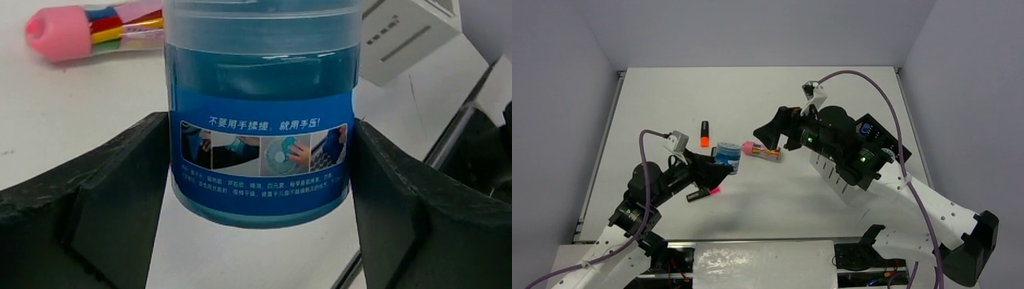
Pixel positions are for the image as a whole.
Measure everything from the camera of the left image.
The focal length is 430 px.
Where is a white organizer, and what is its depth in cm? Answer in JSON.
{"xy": [387, 0], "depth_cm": 43.4}
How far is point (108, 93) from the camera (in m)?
0.35
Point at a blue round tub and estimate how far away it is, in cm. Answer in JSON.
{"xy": [260, 104], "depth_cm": 11.5}
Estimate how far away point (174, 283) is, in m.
0.31
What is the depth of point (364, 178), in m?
0.12
